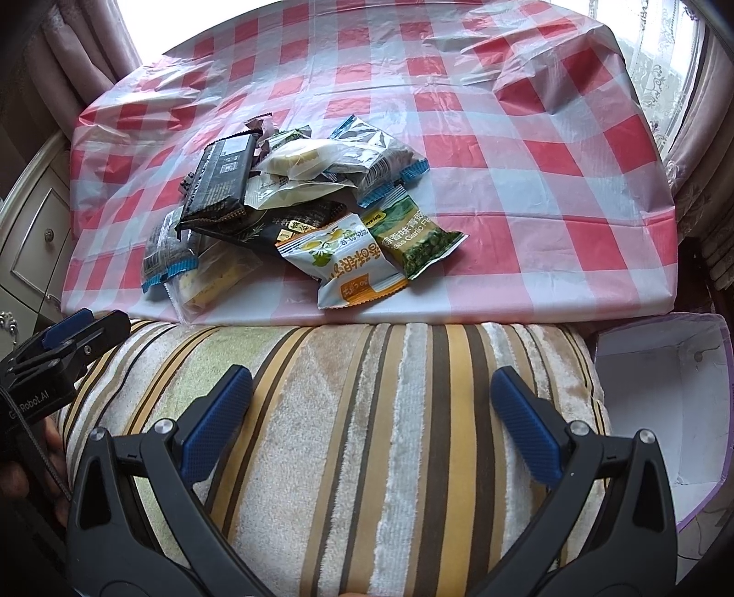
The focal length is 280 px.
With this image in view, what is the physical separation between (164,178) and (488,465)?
0.47 metres

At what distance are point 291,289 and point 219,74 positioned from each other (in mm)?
551

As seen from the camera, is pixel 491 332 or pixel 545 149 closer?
pixel 491 332

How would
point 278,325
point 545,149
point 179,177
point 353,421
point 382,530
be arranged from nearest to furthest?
1. point 382,530
2. point 353,421
3. point 278,325
4. point 545,149
5. point 179,177

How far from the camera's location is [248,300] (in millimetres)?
196

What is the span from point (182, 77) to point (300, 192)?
1.772 feet

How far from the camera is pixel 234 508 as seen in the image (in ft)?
0.25

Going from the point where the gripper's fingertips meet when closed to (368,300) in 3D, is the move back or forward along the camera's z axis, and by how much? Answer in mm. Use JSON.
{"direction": "forward", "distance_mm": 46}

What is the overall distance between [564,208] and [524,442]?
0.708ft

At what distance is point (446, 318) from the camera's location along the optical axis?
0.17m

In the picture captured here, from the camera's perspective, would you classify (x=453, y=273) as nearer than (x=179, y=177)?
Yes

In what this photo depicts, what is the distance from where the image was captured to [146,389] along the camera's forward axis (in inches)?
4.86

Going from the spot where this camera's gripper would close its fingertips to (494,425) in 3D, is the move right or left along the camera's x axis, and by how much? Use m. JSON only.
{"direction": "right", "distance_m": 0.049}

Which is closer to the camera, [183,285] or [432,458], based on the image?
[432,458]

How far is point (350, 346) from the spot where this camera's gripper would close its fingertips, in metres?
0.02

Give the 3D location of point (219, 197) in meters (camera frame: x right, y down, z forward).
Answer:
(-0.111, -0.066, 0.180)

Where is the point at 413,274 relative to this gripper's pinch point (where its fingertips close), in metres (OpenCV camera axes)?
(0.026, -0.045, 0.052)

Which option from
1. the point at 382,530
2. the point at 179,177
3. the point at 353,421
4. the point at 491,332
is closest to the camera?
the point at 382,530

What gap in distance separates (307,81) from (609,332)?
51.8 centimetres

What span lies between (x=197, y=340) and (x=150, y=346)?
0.04 m

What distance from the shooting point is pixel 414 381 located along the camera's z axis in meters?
0.12

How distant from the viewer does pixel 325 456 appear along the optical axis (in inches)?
3.75

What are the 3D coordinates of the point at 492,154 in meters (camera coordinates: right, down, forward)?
(0.121, -0.131, 0.243)

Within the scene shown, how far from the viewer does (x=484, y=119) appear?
0.27 m

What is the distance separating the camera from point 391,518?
7.6cm

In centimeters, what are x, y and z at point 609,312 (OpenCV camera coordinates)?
(18.2, 2.0, 15.9)

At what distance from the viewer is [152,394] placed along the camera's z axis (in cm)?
12.1
